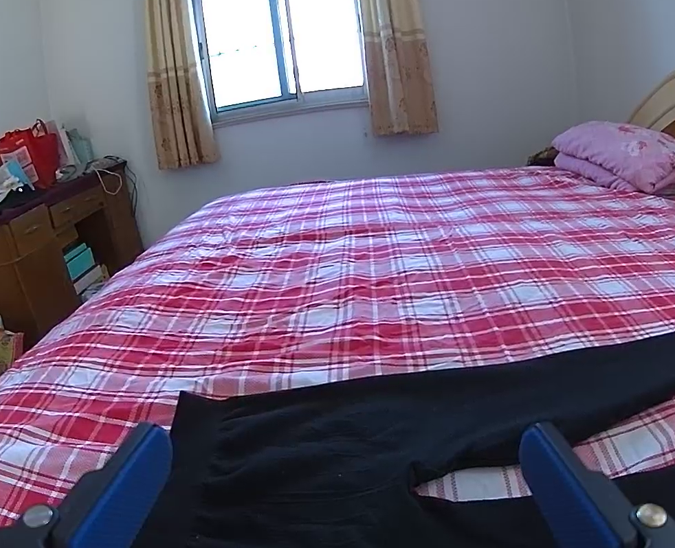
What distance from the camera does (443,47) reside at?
2.134 m

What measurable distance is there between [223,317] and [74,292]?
1643 mm

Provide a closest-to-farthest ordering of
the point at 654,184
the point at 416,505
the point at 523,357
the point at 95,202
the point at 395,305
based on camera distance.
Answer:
the point at 416,505 → the point at 523,357 → the point at 395,305 → the point at 654,184 → the point at 95,202

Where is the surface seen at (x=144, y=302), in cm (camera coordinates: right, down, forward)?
(-35.0, 4.7, 70.6)

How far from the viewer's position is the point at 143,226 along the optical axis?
8.499 feet

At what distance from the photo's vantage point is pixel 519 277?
2.195 feet

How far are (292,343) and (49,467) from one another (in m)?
0.363

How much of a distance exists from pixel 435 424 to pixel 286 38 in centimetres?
246.5

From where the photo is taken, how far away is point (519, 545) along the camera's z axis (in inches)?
9.84

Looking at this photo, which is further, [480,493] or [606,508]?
[480,493]

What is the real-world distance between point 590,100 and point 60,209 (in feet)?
9.792

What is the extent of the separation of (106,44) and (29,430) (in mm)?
2722

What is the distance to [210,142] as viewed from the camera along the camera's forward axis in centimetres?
234.0

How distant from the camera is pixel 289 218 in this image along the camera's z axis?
1168 millimetres

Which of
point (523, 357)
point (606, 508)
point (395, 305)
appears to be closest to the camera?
point (606, 508)

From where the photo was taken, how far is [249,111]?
2364 mm

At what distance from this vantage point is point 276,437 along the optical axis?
0.399 meters

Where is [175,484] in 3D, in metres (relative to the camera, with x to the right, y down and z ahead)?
(-0.150, 0.191, 0.331)

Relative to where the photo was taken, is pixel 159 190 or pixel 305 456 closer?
pixel 305 456

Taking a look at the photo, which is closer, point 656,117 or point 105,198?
point 656,117

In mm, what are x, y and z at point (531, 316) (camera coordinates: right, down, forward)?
(280, 59, 558)

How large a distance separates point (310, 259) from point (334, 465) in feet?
1.813

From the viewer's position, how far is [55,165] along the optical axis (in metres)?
2.079
